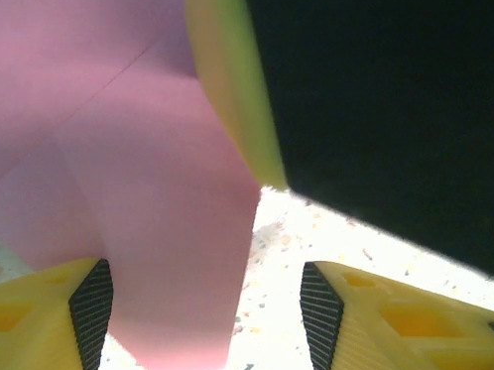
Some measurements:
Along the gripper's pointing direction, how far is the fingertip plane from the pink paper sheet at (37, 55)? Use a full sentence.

The pink paper sheet at (37, 55) lies ahead of the gripper tips, along the gripper axis, by 24 mm.

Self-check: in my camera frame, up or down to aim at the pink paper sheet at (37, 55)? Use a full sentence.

Pointing the TCP at the pink paper sheet at (37, 55) means moving it in the image up.

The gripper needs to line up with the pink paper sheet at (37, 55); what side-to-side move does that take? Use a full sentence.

The lateral move that lines the hand up with the pink paper sheet at (37, 55) is 41 mm left.

